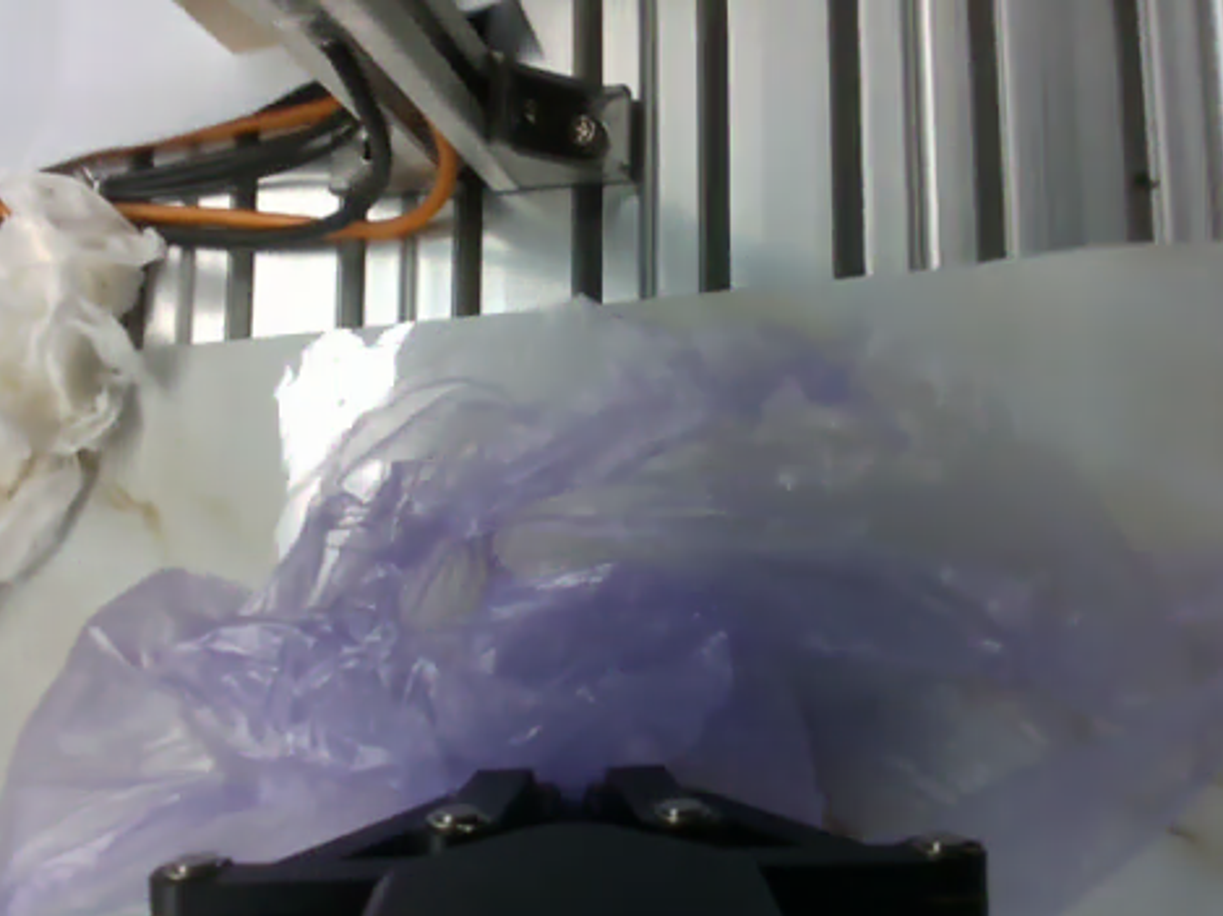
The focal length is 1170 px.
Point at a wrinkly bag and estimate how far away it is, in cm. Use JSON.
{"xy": [747, 570], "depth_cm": 30.5}
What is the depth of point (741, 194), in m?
0.356
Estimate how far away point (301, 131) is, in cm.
38.3
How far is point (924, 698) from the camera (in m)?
0.303
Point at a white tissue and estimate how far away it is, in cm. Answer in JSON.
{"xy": [45, 369], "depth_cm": 37.7}
